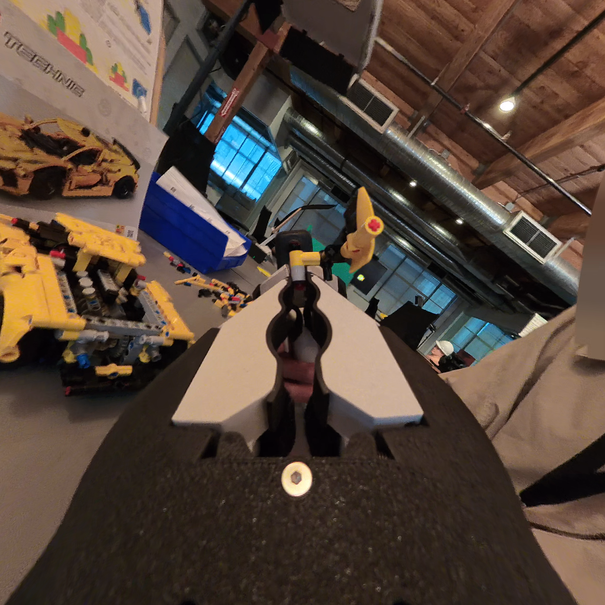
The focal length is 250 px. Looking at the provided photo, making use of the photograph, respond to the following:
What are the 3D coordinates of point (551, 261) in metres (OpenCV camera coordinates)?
(3.228, -0.533, 3.289)

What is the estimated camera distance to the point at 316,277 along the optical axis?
0.415 ft

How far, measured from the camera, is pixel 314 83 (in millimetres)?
3261

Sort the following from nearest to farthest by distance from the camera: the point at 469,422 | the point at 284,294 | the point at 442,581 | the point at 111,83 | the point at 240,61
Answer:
the point at 442,581, the point at 469,422, the point at 284,294, the point at 111,83, the point at 240,61

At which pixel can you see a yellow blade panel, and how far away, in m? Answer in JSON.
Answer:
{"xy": [360, 235], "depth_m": 0.108}

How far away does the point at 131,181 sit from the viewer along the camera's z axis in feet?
1.299

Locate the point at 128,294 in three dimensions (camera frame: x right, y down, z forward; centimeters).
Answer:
(-17.5, -0.8, 25.6)

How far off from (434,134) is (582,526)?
15.171 feet

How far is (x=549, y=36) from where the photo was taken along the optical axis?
206.0 centimetres

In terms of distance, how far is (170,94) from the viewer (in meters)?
4.447

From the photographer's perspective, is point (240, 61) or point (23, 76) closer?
point (23, 76)

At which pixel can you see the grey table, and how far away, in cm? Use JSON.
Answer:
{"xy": [49, 442], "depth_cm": 14.4}

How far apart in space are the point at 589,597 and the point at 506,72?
3.804 meters

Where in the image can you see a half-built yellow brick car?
[82,311]

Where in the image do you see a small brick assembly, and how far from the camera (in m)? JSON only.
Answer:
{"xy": [302, 260], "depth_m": 0.137}

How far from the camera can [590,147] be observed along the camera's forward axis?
2.542 meters

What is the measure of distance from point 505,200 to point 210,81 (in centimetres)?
570.5

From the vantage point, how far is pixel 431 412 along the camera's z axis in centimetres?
6.6

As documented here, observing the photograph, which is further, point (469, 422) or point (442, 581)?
point (469, 422)

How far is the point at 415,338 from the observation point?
4.059 ft

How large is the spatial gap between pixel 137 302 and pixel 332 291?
215 mm

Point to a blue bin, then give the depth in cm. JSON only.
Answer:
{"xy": [190, 229], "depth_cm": 51.9}
